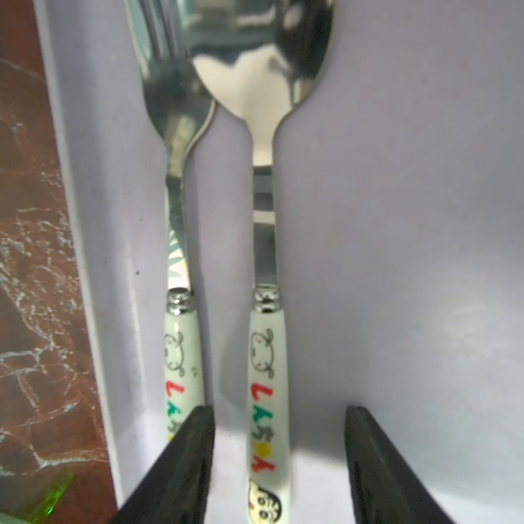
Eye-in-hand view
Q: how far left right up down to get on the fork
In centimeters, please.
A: left by 2.8, up by 8.4
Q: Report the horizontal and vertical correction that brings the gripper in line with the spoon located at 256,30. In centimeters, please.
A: left by 0.6, up by 10.0
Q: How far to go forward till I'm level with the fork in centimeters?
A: 3.0
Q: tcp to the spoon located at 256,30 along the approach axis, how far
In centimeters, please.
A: 2.7
